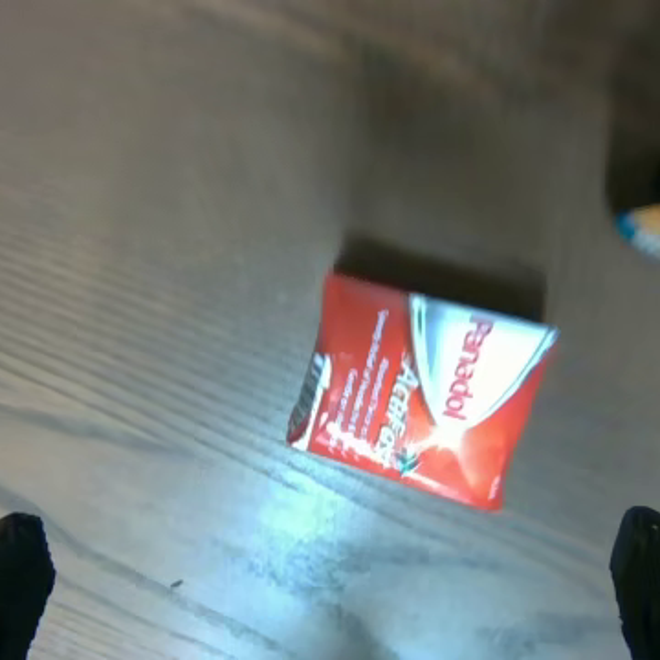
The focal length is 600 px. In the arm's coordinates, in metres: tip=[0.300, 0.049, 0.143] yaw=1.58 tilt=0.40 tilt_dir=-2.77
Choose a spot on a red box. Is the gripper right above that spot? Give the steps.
Red box: at (424, 376)
Going straight down, the gripper lands at: (363, 396)
Gap right in the picture: about 0.022 m
Gap up in the picture: about 0.008 m
Picture right, in the arm's axes = (cos(yaw), sin(yaw)) = (cos(1.58), sin(1.58)) = (-0.009, 1.000)
Picture up, in the arm's axes = (-sin(yaw), cos(yaw)) = (-1.000, -0.009)
Move = gap right * picture right + gap up * picture up = 0.022 * (-0.009, 1.000) + 0.008 * (-1.000, -0.009) = (-0.008, 0.022) m
New position = tip + move = (0.300, 0.049) + (-0.008, 0.022) = (0.292, 0.071) m
Distance to move = sqrt((-0.008)^2 + 0.022^2) = 0.023 m
Lined up (within 0.02 m)? 0.023 >= 0.02, so no
